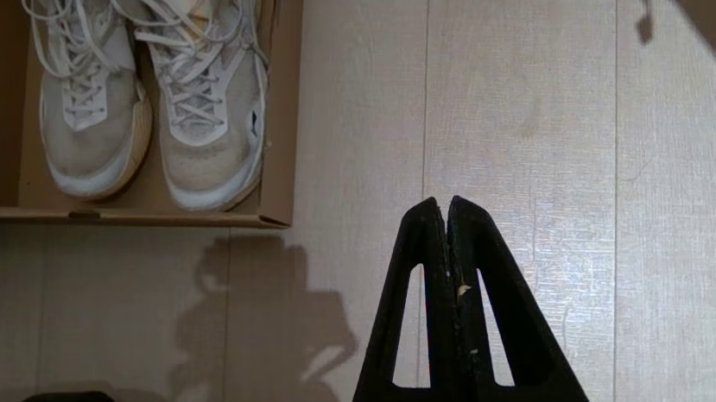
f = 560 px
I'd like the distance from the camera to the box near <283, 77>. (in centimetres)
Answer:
56.3 cm.
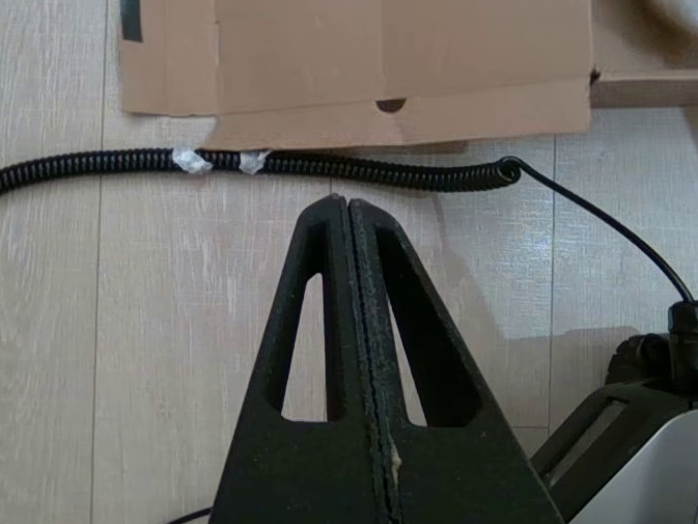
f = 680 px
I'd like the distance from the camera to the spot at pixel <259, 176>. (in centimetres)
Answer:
61.0 cm.
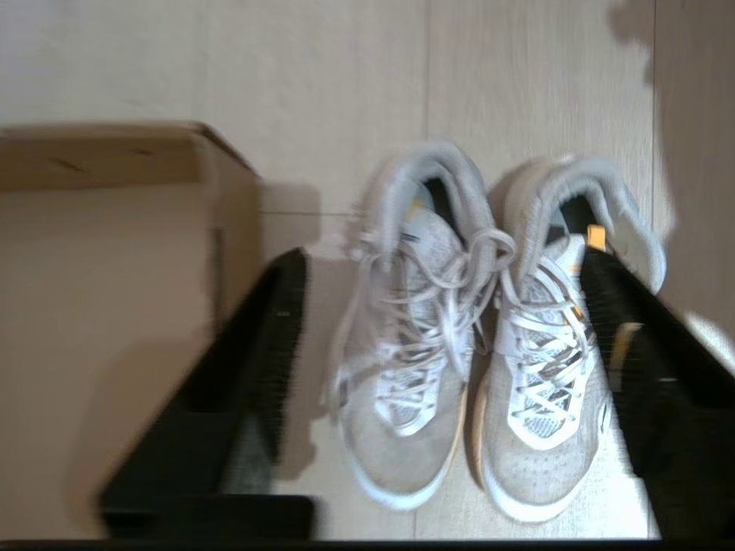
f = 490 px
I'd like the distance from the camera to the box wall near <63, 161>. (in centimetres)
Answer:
38.6 cm.
